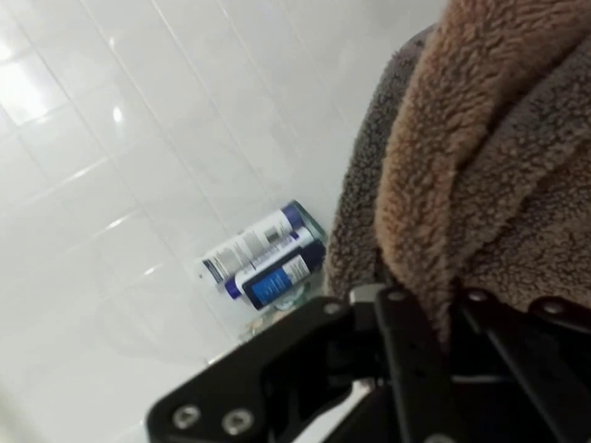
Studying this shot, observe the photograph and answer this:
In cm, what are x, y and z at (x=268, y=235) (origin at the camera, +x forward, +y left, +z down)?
(89.1, 5.3, 2.8)

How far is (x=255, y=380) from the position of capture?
0.09 meters

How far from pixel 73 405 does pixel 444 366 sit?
91.6 cm

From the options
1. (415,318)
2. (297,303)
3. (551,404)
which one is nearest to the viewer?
(551,404)

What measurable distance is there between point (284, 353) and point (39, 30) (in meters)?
0.91

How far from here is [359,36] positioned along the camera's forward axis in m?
0.94

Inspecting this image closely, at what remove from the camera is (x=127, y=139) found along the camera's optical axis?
2.774 ft

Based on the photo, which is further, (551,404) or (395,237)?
(395,237)

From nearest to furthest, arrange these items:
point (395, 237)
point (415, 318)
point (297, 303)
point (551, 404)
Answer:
point (551, 404), point (415, 318), point (395, 237), point (297, 303)

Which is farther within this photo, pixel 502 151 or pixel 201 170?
pixel 201 170

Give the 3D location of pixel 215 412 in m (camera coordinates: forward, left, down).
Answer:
(0.086, 0.015, 0.036)

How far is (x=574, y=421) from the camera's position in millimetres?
70

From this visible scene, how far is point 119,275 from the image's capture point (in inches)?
33.42

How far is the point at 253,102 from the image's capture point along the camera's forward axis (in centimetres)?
89.3

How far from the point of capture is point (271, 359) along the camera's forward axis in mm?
100

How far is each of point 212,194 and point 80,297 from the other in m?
0.29

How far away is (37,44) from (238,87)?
341 mm

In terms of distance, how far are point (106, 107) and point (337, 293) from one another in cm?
80.1

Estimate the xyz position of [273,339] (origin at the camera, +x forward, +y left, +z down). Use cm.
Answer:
(10.7, 0.5, 2.8)

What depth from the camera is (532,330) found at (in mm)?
100

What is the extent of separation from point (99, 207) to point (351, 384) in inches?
31.63

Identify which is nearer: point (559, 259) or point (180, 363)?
point (559, 259)

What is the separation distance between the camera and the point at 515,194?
132 millimetres
